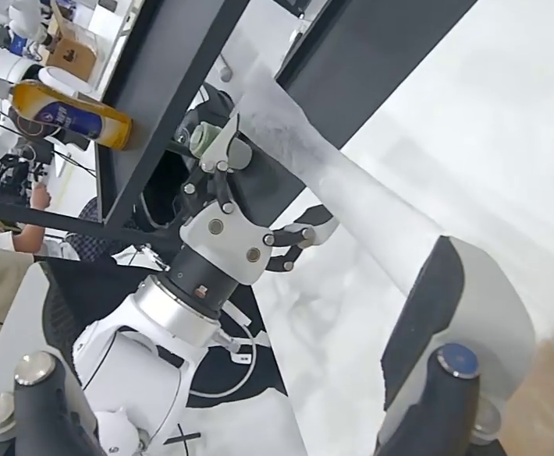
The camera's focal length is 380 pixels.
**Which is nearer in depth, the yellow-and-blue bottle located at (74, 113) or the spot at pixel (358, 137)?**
The yellow-and-blue bottle located at (74, 113) and the spot at pixel (358, 137) differ in depth, and the closer of them is the spot at pixel (358, 137).

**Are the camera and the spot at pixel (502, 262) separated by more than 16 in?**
No

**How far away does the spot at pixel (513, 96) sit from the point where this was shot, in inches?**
Relative to the camera, the spot at pixel (513, 96) sits at a depth of 12.1 in.

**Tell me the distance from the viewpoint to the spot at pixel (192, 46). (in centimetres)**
The estimated depth of the spot at pixel (192, 46) from the camera is 48.0 cm.

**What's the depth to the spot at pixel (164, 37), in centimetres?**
The distance from the camera to the spot at pixel (164, 37) is 59.1 cm.

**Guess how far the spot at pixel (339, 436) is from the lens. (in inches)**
The distance between the lens and the spot at pixel (339, 436) is 14.3 in.

